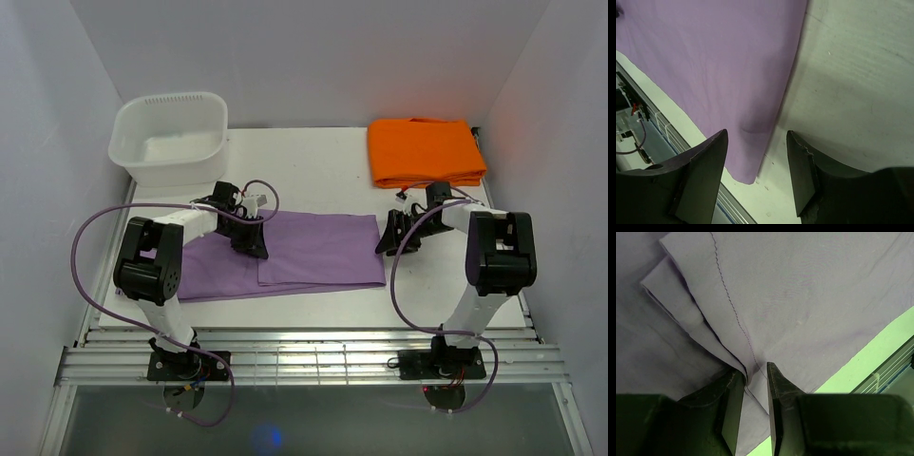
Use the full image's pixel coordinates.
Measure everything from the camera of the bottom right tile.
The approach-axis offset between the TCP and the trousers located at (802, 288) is 2in.
